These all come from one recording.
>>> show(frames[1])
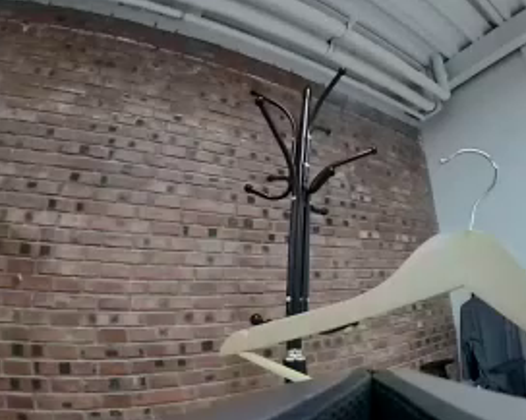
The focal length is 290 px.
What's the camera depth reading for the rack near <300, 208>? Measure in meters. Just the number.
0.72
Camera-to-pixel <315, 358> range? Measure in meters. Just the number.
1.30
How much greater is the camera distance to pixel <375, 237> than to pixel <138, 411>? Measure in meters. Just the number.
0.72
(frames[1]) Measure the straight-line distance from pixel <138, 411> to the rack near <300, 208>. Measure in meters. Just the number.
0.98
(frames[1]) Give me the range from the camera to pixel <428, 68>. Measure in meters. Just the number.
2.05
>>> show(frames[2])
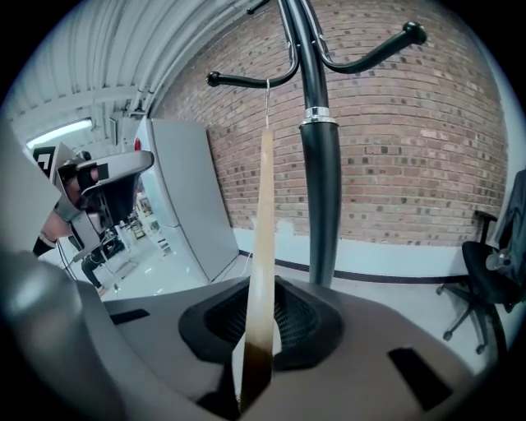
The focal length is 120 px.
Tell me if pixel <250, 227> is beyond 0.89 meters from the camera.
yep
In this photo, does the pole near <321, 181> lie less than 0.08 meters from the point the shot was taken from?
nope
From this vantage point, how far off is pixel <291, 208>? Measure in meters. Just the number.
0.96
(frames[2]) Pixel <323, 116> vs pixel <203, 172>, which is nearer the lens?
pixel <323, 116>
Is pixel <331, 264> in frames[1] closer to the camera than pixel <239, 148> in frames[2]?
nope
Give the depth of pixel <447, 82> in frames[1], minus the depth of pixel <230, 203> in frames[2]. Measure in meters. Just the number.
0.59
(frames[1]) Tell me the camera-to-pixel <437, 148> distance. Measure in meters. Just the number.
2.08
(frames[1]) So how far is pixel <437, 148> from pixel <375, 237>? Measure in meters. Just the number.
1.07
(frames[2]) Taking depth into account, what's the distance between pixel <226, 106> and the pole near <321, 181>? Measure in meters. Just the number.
1.18
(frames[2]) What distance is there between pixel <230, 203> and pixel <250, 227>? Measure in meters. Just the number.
0.33
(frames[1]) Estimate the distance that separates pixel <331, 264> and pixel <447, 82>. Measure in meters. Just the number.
1.71
